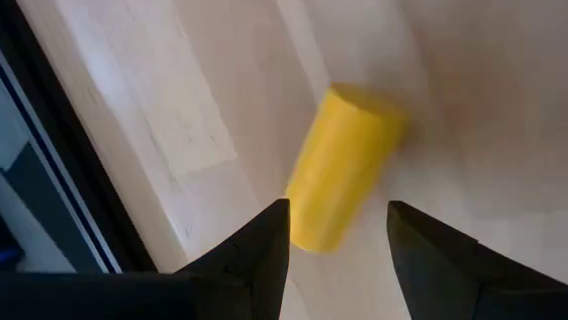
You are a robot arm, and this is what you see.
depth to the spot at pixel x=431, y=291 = 74 millimetres
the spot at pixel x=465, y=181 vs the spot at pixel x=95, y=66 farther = the spot at pixel x=95, y=66
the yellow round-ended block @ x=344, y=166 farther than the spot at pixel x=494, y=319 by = 61 millimetres
